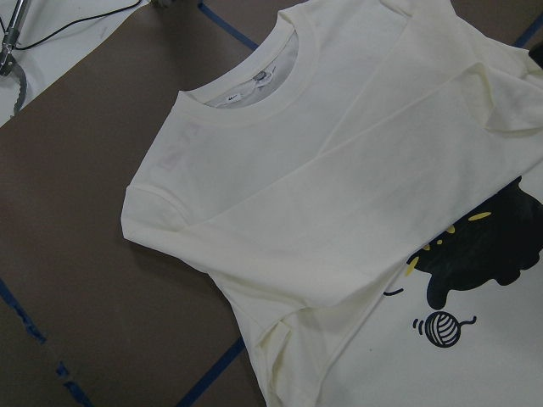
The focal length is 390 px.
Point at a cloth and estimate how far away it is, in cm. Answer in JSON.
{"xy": [294, 177], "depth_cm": 42.3}
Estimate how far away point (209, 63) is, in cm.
49.0
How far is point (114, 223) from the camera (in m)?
0.43
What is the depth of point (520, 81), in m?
0.43
